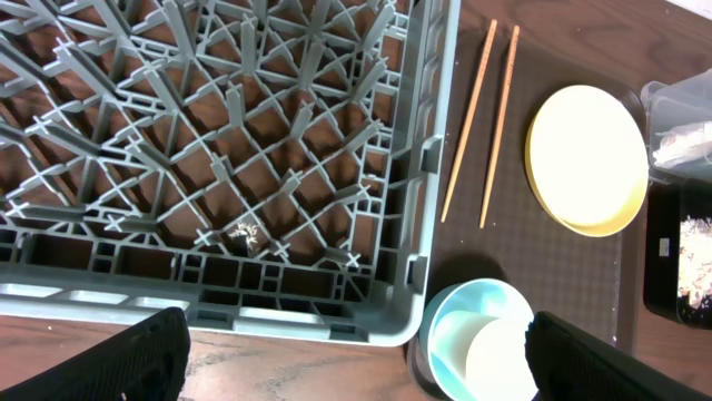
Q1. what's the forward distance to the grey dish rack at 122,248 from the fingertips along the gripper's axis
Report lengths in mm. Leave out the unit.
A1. 177

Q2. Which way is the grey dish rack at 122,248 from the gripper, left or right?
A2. left

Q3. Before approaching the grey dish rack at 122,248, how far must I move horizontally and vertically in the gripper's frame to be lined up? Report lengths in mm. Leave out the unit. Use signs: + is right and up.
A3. (-194, -94)

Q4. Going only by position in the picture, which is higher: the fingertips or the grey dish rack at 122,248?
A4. the grey dish rack at 122,248

